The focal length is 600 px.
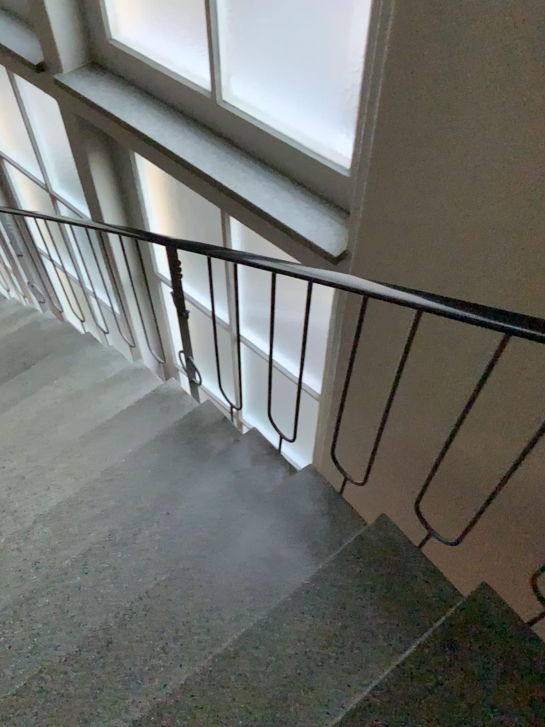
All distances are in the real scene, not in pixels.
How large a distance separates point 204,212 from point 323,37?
1299 mm

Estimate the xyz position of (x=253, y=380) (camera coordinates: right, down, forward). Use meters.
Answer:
(-0.10, 0.13, 3.13)

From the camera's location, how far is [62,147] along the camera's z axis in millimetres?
3188

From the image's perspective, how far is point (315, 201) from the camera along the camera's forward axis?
2.04 metres

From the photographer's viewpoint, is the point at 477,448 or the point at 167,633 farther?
the point at 477,448

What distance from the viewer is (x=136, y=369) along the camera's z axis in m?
3.24

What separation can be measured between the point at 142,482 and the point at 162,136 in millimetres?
1307

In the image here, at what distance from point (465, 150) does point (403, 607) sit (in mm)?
1127

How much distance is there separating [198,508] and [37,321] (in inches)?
106

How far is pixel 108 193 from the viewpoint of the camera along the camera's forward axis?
3025 mm

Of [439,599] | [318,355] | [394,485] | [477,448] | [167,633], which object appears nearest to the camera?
[439,599]

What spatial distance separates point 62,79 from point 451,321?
195cm

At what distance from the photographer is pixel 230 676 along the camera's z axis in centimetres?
148

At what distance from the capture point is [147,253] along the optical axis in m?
3.15

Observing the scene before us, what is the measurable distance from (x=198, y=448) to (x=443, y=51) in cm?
169

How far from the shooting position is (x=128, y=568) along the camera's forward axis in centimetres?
193

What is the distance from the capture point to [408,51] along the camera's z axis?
49.0 inches

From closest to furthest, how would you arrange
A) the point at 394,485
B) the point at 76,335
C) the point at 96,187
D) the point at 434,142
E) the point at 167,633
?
the point at 434,142 < the point at 167,633 < the point at 394,485 < the point at 96,187 < the point at 76,335

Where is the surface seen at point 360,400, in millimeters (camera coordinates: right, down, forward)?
(323, 161, 2182)

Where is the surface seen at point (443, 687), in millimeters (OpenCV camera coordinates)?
(373, 721, 1312)

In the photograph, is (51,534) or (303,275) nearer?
(303,275)

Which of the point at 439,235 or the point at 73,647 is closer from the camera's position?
the point at 439,235

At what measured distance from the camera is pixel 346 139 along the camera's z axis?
1809 mm
